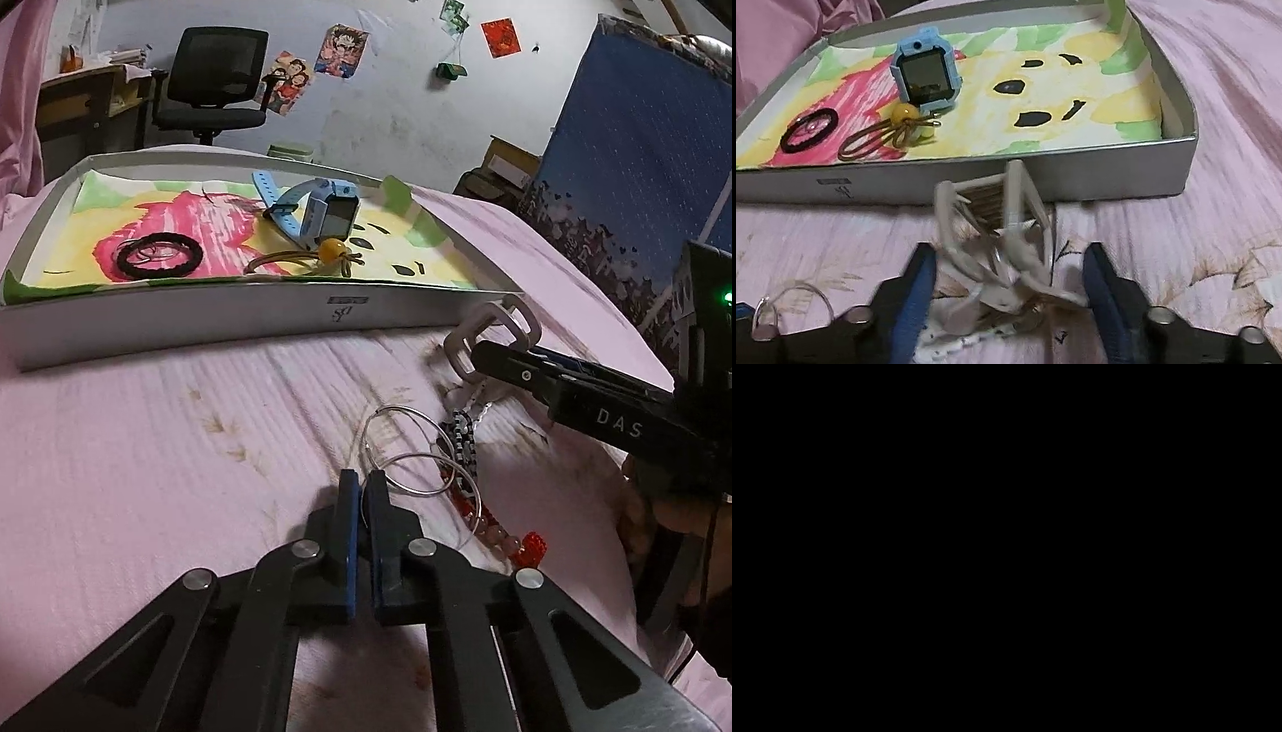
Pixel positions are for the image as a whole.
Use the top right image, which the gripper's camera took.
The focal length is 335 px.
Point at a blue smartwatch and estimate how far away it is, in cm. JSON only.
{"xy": [925, 74], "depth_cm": 20.4}
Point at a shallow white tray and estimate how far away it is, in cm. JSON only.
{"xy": [1112, 172], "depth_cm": 13.8}
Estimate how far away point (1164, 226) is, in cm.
13.2
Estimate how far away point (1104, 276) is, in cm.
9.4
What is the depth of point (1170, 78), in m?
0.170
